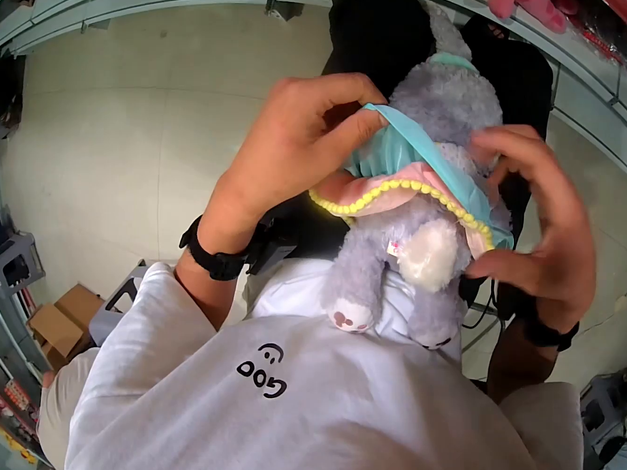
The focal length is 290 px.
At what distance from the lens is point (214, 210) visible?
218mm

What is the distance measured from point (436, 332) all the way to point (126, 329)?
302 millimetres

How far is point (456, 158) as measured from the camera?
237mm

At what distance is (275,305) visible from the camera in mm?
350

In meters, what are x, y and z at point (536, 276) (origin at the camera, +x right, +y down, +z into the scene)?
(0.143, 0.025, 0.142)

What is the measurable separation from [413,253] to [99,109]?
132.3 centimetres

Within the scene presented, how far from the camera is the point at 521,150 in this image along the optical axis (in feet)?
0.428

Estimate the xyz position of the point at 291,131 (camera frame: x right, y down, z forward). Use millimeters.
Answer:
(-13, -63, 167)

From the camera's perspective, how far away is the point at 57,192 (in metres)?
1.044

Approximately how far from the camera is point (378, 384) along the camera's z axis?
0.221 m

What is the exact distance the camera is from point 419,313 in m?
0.294

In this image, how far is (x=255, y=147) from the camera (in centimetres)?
18.4

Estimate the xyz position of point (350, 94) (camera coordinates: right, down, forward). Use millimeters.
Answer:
(24, -90, 167)

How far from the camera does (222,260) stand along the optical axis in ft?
0.803

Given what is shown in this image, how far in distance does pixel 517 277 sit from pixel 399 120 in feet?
0.417

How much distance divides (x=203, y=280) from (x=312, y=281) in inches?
4.86

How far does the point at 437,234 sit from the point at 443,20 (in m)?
0.276
